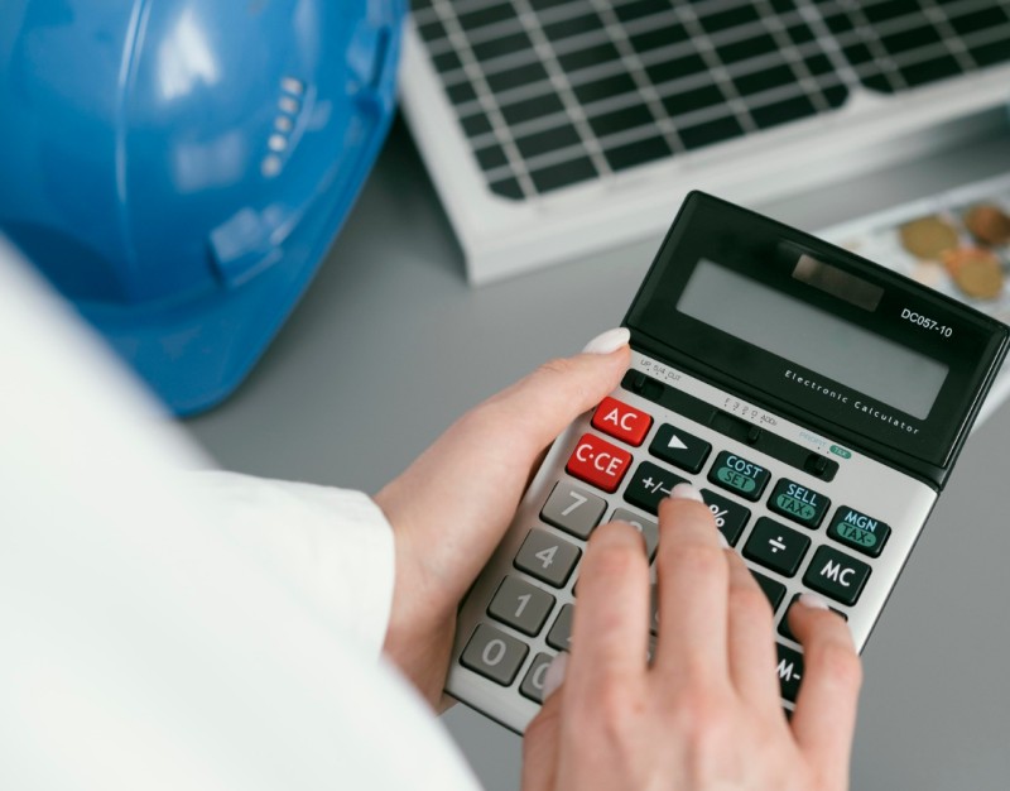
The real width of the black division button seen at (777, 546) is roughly 0.020 metres.
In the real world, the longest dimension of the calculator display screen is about 0.101 metres.
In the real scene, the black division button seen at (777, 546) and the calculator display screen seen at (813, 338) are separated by 0.083 metres, point to point.
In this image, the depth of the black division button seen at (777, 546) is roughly 0.653 metres.
